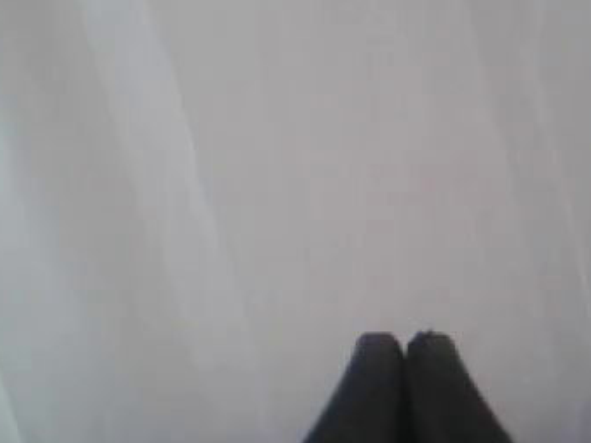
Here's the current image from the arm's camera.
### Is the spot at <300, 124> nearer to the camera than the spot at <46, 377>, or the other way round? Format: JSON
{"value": "spot at <300, 124>"}

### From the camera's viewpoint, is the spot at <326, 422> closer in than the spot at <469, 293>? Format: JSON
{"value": true}

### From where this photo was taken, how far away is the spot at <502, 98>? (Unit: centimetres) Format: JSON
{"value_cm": 64.2}

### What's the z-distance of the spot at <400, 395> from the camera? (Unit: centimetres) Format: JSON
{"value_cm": 9.7}

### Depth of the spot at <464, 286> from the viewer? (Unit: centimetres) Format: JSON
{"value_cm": 68.8}

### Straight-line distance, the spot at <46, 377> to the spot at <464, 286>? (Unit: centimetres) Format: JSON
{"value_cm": 37.9}

